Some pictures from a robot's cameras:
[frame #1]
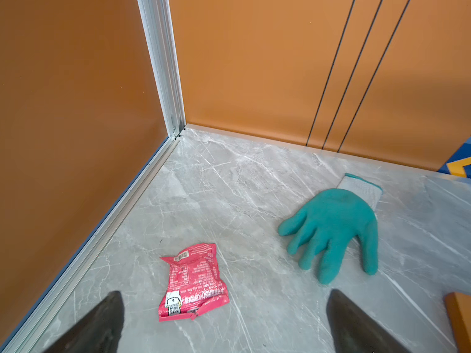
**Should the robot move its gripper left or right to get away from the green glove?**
left

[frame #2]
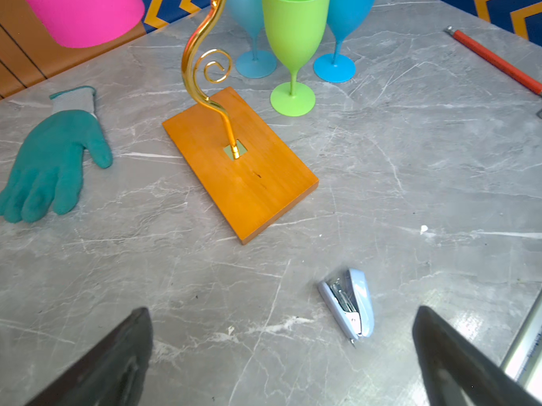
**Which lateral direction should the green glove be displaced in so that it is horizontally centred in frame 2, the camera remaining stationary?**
right

